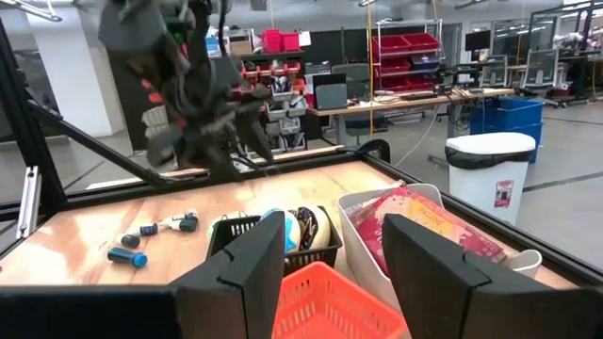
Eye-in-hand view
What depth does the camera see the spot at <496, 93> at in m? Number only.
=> 2.61
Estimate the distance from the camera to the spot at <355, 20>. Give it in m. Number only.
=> 4.55
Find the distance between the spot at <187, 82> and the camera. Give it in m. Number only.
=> 0.36
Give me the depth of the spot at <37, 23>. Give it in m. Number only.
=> 4.00
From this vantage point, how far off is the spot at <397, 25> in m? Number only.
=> 4.58
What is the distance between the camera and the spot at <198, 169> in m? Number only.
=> 0.74
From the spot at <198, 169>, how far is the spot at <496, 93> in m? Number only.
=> 2.75
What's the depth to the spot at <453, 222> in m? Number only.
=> 0.32
